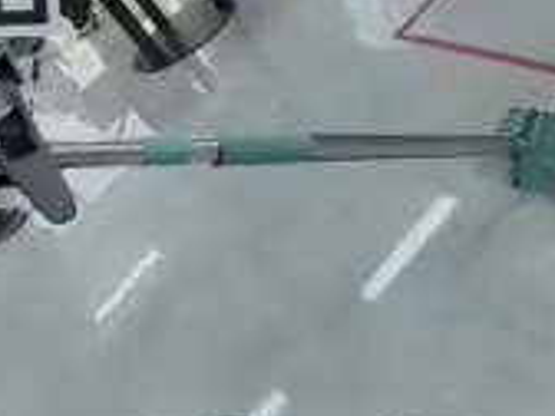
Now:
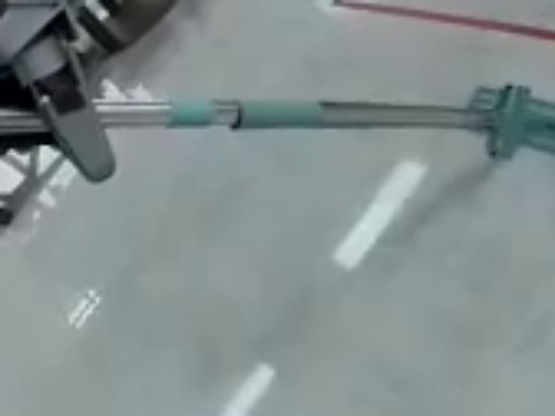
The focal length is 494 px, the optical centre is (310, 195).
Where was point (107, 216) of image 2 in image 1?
[138, 233]
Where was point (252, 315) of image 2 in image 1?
[292, 350]
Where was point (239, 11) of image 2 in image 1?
[291, 37]
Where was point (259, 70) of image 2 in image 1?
[309, 97]
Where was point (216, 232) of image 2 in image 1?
[257, 260]
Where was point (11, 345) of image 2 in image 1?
[29, 355]
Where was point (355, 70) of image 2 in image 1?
[410, 105]
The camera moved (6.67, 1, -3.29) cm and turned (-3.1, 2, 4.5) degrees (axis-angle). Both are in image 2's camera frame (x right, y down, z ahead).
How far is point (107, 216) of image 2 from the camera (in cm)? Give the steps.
Match in image 1: (138, 233)
Lens distortion: too large to triangulate
Estimated depth ≈ 131.2 cm
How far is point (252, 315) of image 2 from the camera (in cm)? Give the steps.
Match in image 1: (292, 350)
Lens distortion: small
With the camera's turn undone = (292, 350) rotated by (3.1, -2, -4.5) degrees = (286, 323)
Parallax in x = 286 − 252 = 34 px
Pixels from centre = 286 − 310 = -24 px
Depth = (focal length × move right − pixels from centre × move ahead) / parallax = (494 × 6.67 − (-24) × (-3.29)) / 34 = (3294.98 − 78.96) / 34 = 3216.02 / 34 = 94.6 cm
